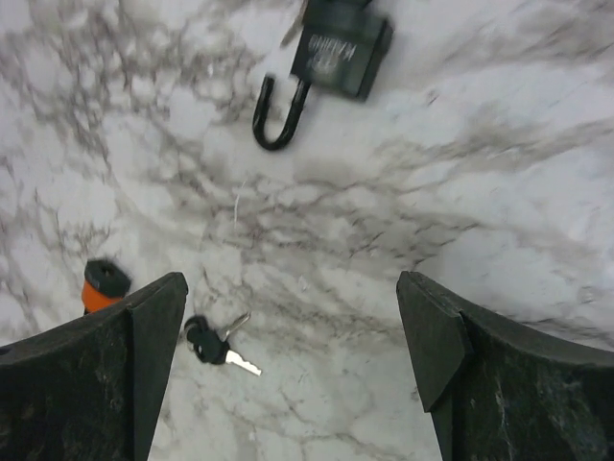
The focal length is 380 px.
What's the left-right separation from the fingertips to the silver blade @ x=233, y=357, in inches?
Close to 2.0 inches left.
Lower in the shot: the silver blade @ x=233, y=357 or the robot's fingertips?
In the shot, the silver blade @ x=233, y=357 appears lower than the robot's fingertips.
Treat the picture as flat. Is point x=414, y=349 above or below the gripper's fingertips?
Point x=414, y=349 appears below the gripper's fingertips in the picture.
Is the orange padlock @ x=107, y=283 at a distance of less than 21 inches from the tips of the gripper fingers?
Yes.
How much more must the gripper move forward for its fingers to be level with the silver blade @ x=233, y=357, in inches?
1.2 inches along the approach axis.
